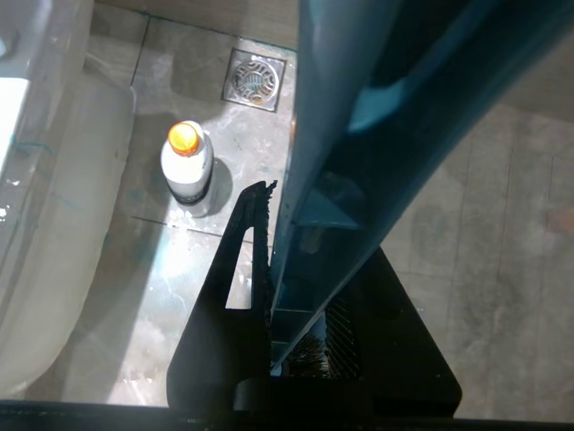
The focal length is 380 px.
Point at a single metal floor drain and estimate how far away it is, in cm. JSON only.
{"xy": [253, 79], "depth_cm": 72.8}
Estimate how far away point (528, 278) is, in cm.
68.7
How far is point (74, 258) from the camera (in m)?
0.565
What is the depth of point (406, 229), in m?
0.691
